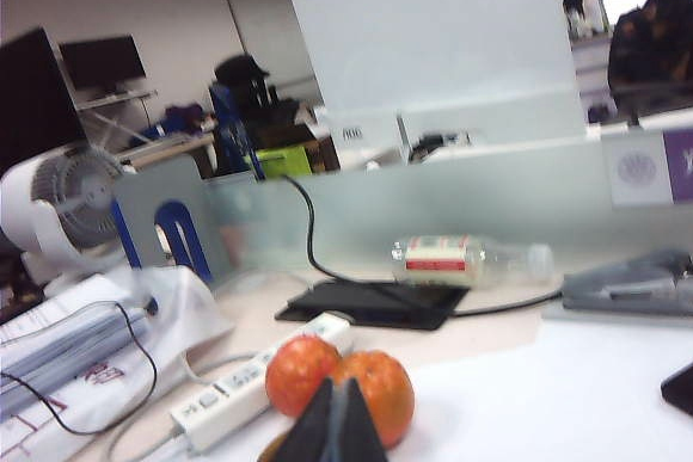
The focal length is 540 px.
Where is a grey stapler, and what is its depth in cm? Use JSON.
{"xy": [638, 285], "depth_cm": 53.7}
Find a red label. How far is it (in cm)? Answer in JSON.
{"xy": [415, 264], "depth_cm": 69.7}
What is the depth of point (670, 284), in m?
0.521
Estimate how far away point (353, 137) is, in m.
1.053
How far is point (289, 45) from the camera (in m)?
5.204
